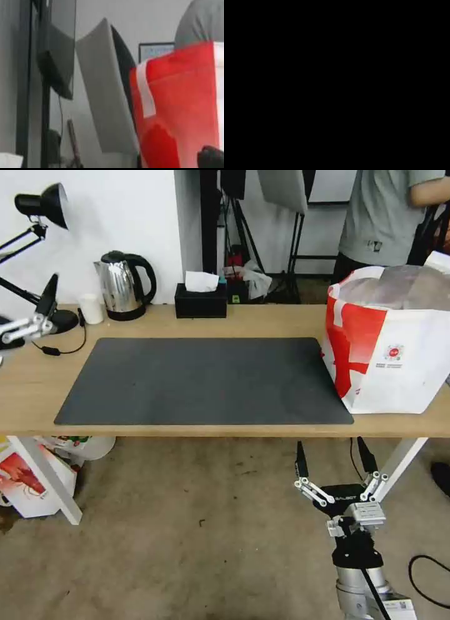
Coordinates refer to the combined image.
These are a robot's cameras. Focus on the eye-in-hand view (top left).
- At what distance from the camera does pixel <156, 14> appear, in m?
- 3.59 m or so.
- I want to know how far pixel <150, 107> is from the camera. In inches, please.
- Close to 17 in.
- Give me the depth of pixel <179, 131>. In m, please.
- 0.40 m or so.
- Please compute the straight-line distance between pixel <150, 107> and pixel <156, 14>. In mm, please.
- Around 3246 mm.
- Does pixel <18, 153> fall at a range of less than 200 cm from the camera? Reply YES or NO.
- YES
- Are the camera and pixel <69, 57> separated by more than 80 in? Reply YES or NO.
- NO
